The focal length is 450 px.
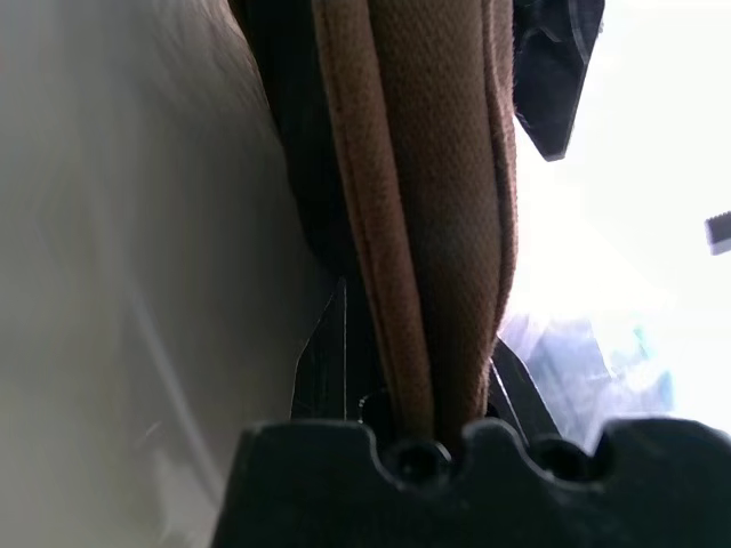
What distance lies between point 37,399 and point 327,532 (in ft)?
0.23

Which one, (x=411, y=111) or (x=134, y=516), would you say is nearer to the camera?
(x=411, y=111)

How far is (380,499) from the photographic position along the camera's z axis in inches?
2.06

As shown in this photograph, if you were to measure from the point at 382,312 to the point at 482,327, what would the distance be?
0.01 meters

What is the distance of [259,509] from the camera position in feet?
0.17

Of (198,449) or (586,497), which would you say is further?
(198,449)

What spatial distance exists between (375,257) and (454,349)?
1.7 centimetres

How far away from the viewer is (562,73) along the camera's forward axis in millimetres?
93

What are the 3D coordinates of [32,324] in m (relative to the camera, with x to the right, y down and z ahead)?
(-0.066, 0.010, 0.091)

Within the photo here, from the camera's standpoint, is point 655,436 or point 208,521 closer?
point 655,436

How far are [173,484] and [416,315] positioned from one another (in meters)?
0.08

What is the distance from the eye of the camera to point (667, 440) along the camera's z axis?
55mm

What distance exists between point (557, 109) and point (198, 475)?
0.12m

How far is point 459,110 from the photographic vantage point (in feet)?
0.19

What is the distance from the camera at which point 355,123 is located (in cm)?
5.8

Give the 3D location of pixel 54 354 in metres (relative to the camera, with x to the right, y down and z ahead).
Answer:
(-0.063, 0.017, 0.092)

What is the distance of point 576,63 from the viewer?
92 millimetres

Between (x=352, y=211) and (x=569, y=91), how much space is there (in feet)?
0.21

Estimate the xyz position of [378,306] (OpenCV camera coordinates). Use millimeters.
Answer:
(3, 4, 61)

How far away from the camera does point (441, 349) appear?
0.202 ft

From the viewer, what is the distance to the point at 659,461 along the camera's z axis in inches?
2.07
